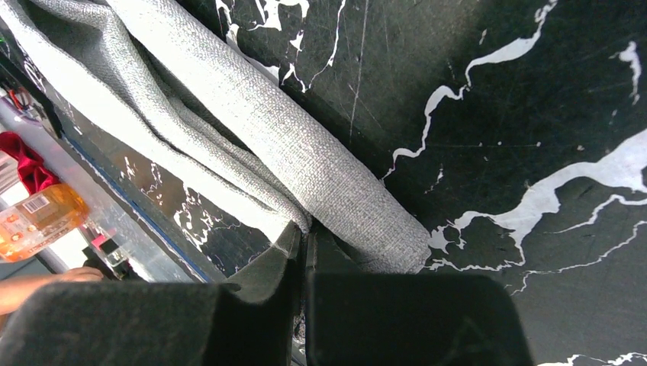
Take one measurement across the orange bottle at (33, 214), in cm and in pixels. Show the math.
True span ~ 9.1 cm
Edges: (25, 199), (49, 243)
Span in the image = sqrt((49 - 25)**2 + (243 - 199)**2) = 50 px
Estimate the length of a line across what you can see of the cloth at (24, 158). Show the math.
True span ~ 13.1 cm
Edges: (7, 132), (45, 188)
Span in the image = sqrt((45 - 7)**2 + (188 - 132)**2) = 68 px
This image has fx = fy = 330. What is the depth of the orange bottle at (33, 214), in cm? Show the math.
Depth = focal length * true span / span in the image = 330 * 9.1 / 50 = 60.1 cm
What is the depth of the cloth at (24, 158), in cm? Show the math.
Depth = focal length * true span / span in the image = 330 * 13.1 / 68 = 63.6 cm
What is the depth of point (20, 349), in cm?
3.0
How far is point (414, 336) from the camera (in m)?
0.030
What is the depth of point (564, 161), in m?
0.078
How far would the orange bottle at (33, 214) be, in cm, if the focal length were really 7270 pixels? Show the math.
Depth = focal length * true span / span in the image = 7270 * 9.1 / 50 = 1323.1 cm
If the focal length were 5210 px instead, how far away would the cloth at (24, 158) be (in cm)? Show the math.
Depth = focal length * true span / span in the image = 5210 * 13.1 / 68 = 1003.7 cm
